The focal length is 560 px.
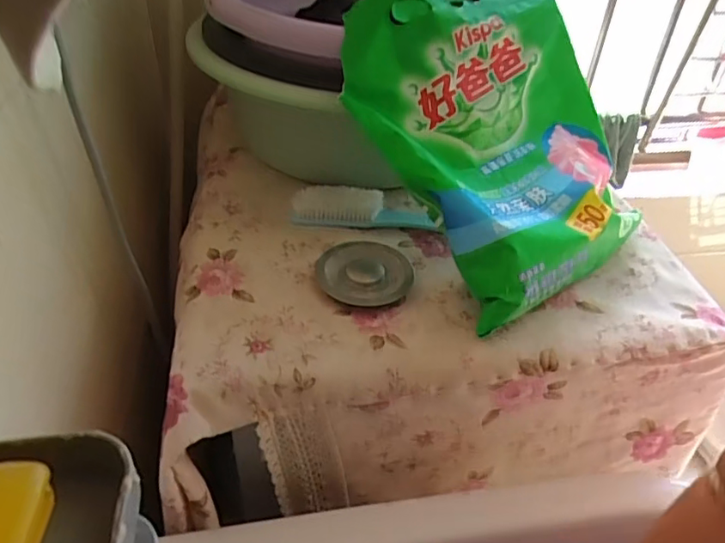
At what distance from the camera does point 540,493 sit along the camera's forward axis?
446 millimetres

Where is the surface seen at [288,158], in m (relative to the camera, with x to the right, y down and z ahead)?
(-0.078, -0.118, 0.588)

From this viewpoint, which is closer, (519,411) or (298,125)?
(519,411)

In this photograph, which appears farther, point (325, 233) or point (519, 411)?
point (325, 233)

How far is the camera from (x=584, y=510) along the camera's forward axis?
436mm

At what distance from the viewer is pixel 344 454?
455 millimetres

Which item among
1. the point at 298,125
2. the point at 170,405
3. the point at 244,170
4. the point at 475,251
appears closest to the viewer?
the point at 170,405

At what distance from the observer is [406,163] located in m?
0.430

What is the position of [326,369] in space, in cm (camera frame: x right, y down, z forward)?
(-2.6, 7.1, 40.7)

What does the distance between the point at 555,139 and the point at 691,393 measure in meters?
0.249

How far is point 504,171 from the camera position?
48.1 centimetres

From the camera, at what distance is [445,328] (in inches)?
17.24

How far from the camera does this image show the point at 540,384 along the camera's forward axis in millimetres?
442

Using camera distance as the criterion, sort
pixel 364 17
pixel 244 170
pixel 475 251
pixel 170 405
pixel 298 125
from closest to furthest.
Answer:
pixel 170 405 < pixel 475 251 < pixel 364 17 < pixel 298 125 < pixel 244 170

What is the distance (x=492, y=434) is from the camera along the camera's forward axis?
1.545 feet

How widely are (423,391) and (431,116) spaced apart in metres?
0.230

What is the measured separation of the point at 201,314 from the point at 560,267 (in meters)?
0.283

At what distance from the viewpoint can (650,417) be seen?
492 mm

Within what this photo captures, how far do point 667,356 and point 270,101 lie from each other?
399mm

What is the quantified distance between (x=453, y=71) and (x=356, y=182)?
0.480ft

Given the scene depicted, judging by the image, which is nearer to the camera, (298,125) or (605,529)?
(605,529)

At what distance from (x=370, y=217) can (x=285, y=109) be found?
5.04 inches

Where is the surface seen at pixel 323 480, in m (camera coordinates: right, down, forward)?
(-0.033, 0.174, 0.468)
